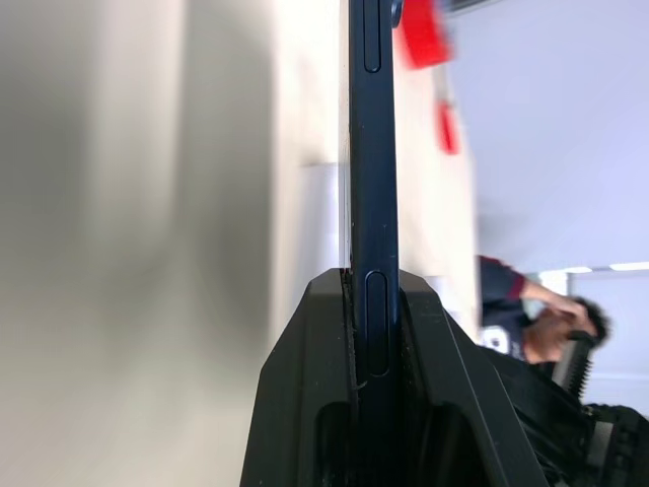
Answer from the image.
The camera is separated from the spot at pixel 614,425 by 6.8 inches.
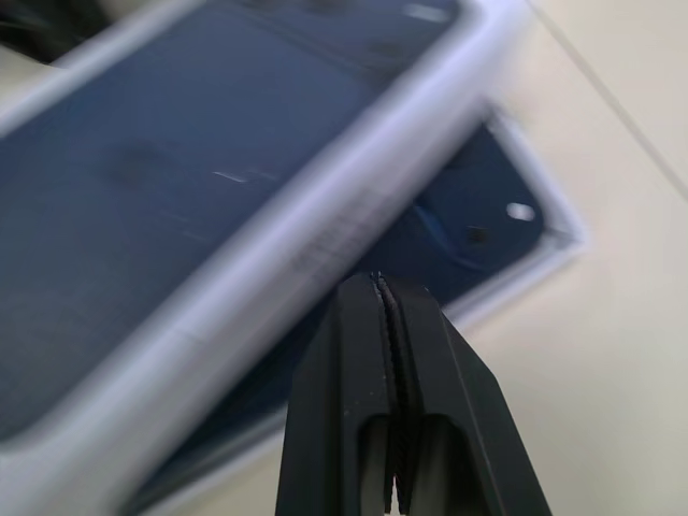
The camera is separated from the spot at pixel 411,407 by 2.4 inches.
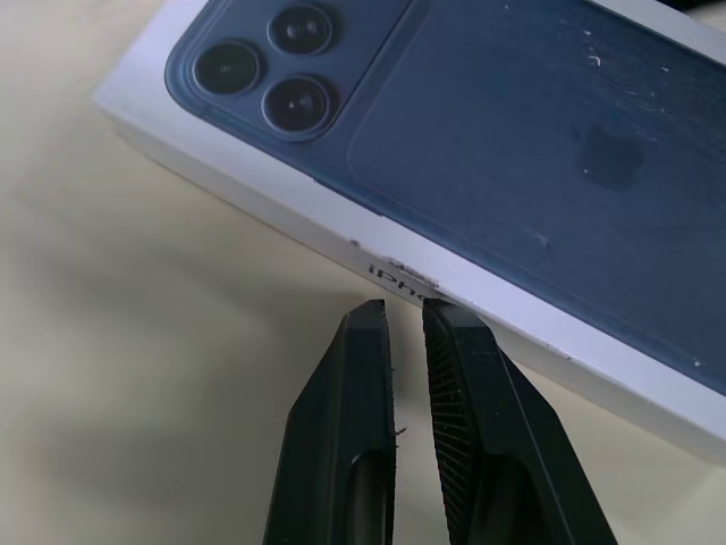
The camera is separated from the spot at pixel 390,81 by 4.0 inches.
